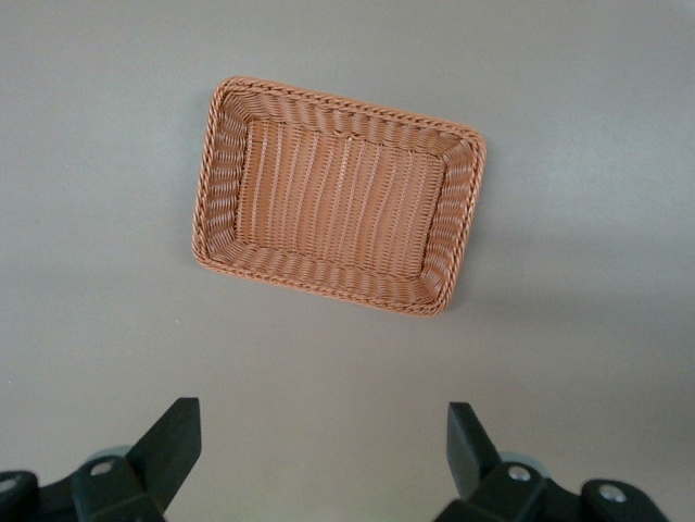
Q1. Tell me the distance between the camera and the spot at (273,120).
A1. about 56.8 cm

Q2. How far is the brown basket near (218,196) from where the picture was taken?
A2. about 55.9 cm

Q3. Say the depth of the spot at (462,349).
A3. about 62.1 cm

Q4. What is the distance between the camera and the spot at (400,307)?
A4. about 55.2 cm

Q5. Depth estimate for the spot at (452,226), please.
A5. about 54.7 cm

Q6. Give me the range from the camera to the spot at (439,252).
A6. about 56.9 cm

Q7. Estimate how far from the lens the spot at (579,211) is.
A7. about 58.0 cm

